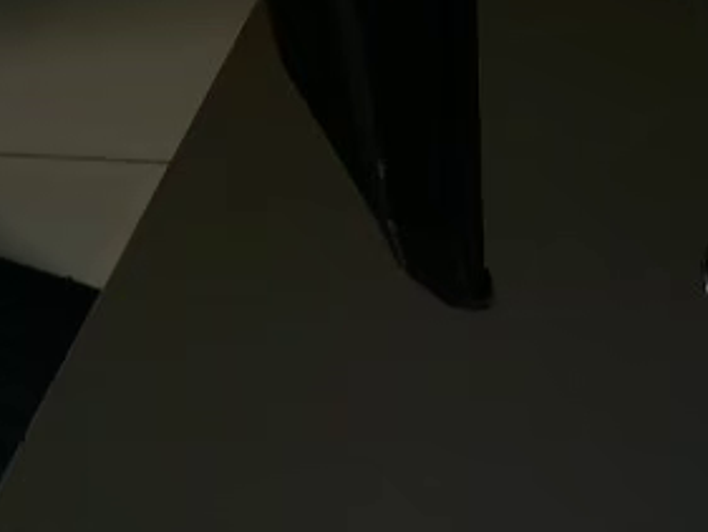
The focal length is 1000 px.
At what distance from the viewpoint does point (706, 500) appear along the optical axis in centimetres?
30.9

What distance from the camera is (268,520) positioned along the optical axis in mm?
324

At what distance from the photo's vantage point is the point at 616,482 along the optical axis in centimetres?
31.9

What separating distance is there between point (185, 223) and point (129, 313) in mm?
57

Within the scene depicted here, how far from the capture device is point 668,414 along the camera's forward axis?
0.34 m

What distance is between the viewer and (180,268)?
1.407 feet

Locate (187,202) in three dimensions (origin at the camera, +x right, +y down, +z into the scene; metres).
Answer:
(-0.070, -0.026, 0.464)

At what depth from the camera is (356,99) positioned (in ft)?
0.27

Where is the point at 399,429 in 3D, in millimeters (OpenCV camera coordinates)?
(15, 56, 347)

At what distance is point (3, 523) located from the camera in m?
0.34

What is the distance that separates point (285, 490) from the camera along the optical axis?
33.4 centimetres

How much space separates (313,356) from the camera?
38.0 cm

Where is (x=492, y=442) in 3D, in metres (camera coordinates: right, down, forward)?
(0.046, 0.059, 0.338)
